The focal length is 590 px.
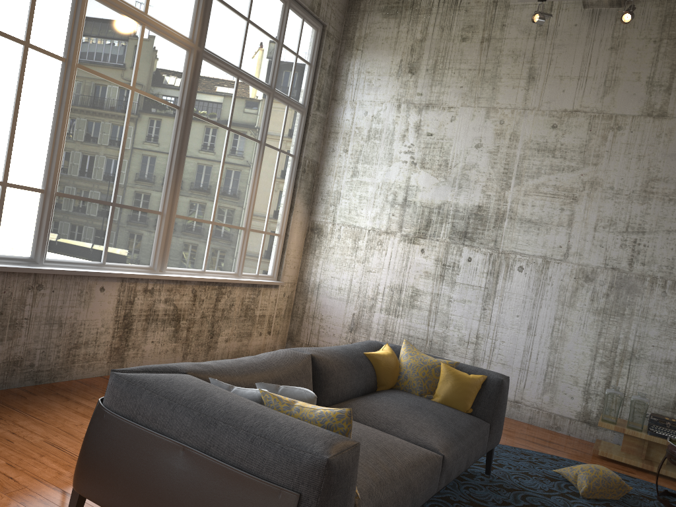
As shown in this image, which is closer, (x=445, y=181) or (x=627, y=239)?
(x=627, y=239)

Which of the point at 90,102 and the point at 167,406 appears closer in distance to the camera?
the point at 167,406

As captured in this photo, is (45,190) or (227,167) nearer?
(45,190)

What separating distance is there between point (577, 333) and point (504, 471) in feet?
7.31

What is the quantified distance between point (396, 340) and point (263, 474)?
525 centimetres

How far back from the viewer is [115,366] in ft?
18.0

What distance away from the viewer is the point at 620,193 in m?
6.25

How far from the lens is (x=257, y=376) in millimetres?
3218

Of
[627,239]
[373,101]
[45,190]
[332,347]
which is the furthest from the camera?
[373,101]

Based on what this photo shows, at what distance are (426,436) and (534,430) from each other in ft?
10.8

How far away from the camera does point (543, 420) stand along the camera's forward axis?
650 centimetres

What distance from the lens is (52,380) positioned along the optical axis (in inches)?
194

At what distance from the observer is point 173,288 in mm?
5990

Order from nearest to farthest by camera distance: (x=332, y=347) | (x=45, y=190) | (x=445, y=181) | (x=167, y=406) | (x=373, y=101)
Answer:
(x=167, y=406), (x=332, y=347), (x=45, y=190), (x=445, y=181), (x=373, y=101)

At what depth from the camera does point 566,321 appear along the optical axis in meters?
6.44

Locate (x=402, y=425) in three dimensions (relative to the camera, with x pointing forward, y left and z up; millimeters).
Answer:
(3625, -399, -948)

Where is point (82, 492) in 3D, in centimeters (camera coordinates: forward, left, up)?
(263, 115, -99)

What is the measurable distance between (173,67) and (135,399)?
12.9 ft

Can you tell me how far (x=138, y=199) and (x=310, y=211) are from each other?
9.68 feet

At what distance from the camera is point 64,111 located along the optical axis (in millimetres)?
4607

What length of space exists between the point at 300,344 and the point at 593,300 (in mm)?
3732

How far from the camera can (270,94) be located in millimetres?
6882

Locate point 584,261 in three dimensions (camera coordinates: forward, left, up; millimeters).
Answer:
(6381, -2689, 123)
